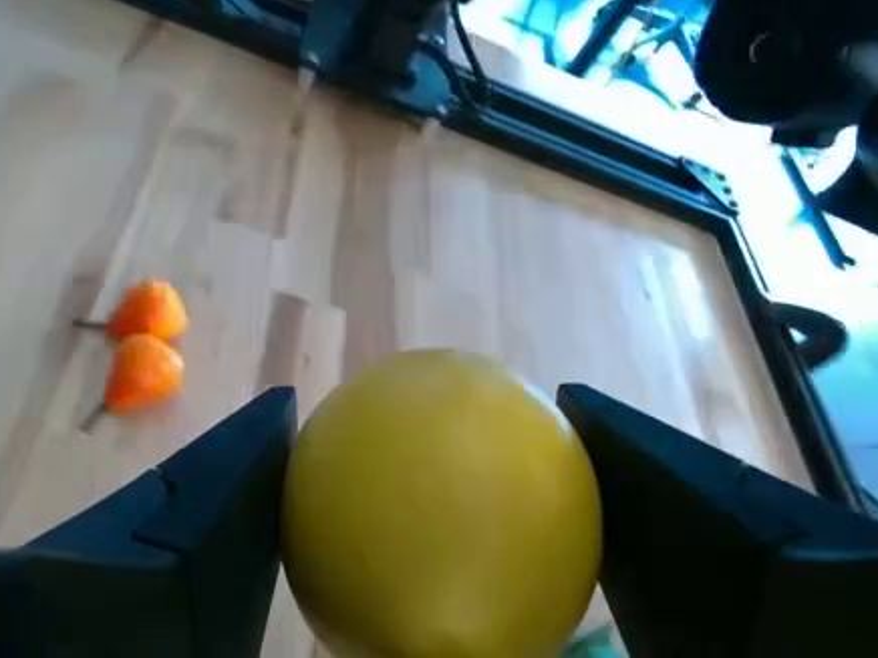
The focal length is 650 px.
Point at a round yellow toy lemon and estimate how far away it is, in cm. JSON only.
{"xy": [440, 500], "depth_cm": 7.5}
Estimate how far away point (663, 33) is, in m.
3.147
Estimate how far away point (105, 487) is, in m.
0.277
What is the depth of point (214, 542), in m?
0.066
